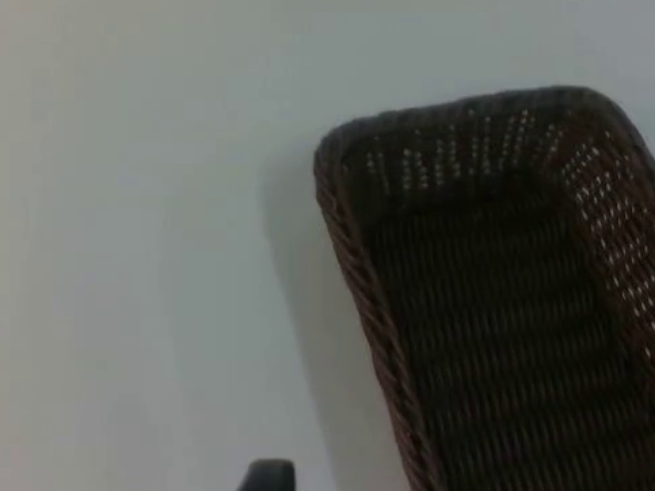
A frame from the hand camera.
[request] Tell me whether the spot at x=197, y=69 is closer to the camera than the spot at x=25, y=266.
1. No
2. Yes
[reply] 1
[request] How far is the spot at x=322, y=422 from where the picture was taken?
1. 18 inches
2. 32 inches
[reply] 1
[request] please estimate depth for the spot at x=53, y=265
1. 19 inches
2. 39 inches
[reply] 1
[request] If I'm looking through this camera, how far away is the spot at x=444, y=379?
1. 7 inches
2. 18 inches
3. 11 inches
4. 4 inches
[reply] 2
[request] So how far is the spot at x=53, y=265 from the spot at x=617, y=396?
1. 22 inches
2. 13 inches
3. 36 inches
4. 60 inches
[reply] 2
